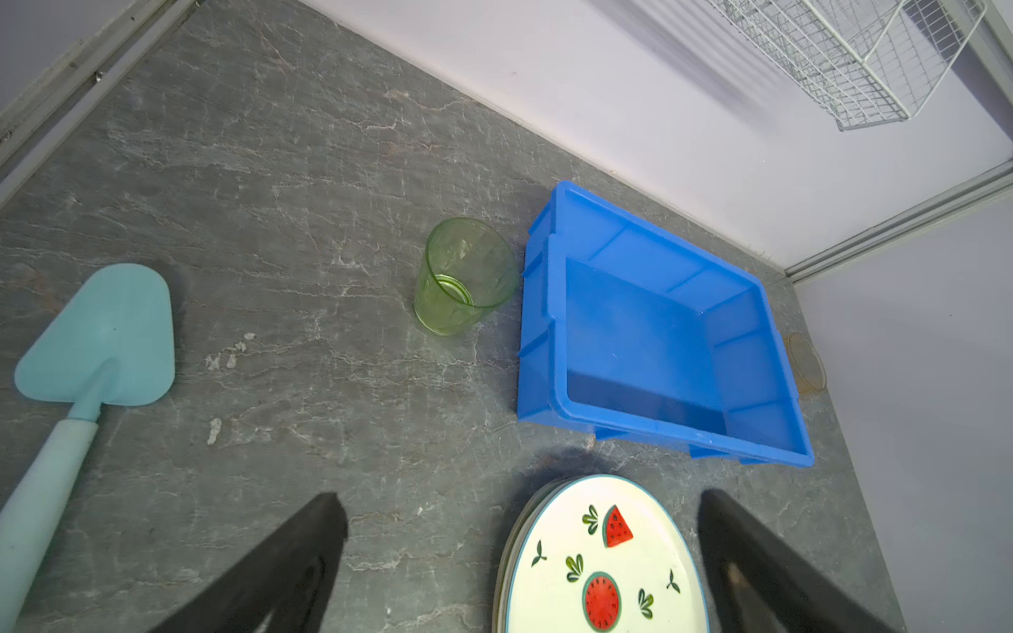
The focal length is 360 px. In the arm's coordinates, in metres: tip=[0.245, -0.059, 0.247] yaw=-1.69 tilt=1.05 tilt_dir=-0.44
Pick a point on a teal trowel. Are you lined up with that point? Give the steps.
Teal trowel: at (105, 338)
Going straight down, the gripper lands at: (364, 521)
Offset right in the image ≈ -0.184 m
Offset up in the image ≈ 0.102 m
Image right, in the arm's axes = (cos(yaw), sin(yaw)) = (cos(-1.69), sin(-1.69)) = (-0.119, -0.993)
Image up, in the arm's axes = (-sin(yaw), cos(yaw)) = (0.993, -0.119)
Move = offset right × image right + offset up × image up = -0.184 × (-0.119, -0.993) + 0.102 × (0.993, -0.119) = (0.123, 0.171) m
Target = tip + move = (0.245, -0.059) + (0.123, 0.171) = (0.368, 0.112) m
Length of the move = √(0.123² + 0.171²) = 0.211 m
Lined up (within 0.02 m)? 0.211 ≥ 0.02, so no
